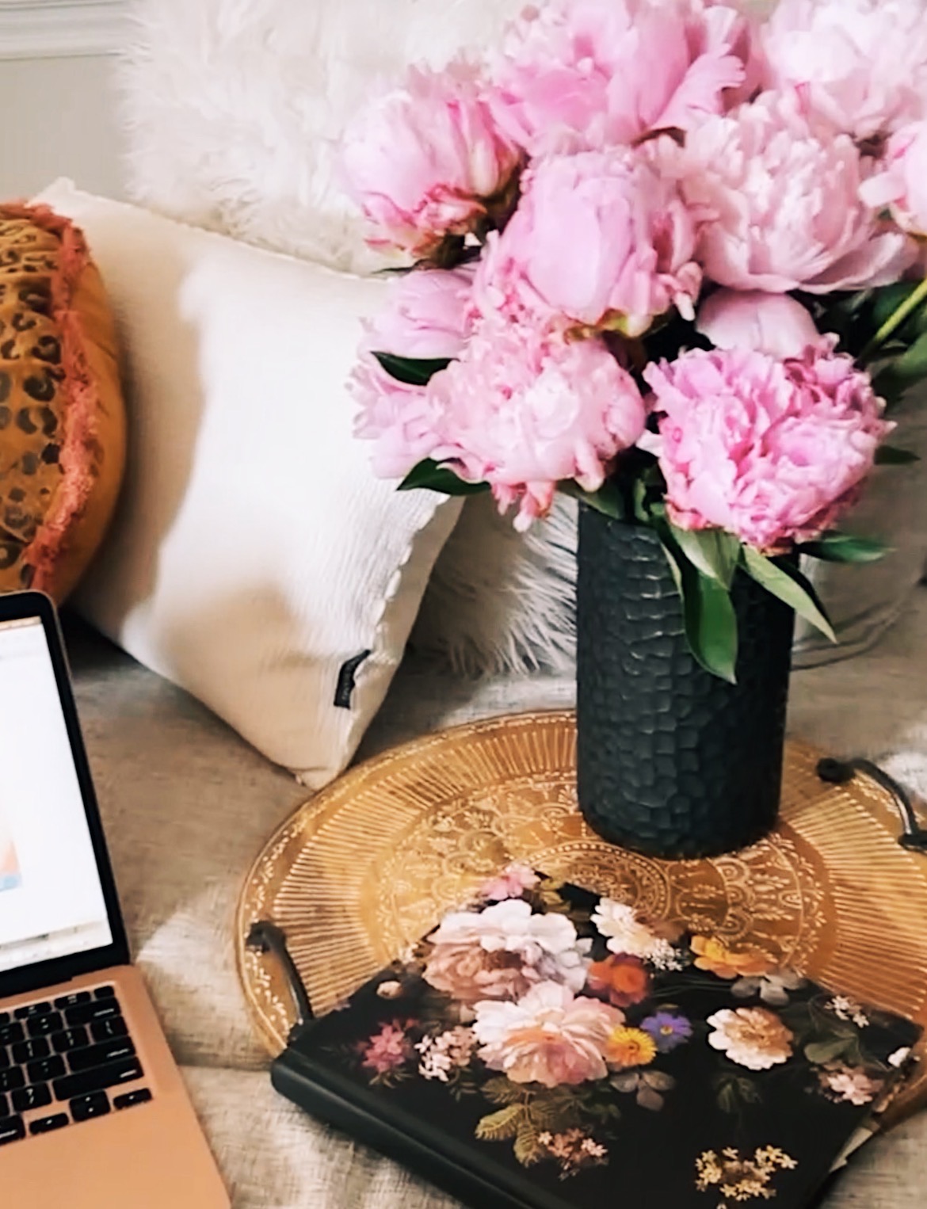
- How far is it from the laptop key at 97,1078 over to the black textured vase at 671,705?
- 0.337 meters
- What is the depth value of the laptop key at 97,1078?
- 1.012 meters
- Give an estimate of the distance between the spot at 331,848 and the pink peony flower at 782,204.
- 0.439 meters
- What is the distance between the camera and the black textured vase?
- 1.100 meters
- What's the depth to the pink peony flower at 782,204?
- 0.931 meters
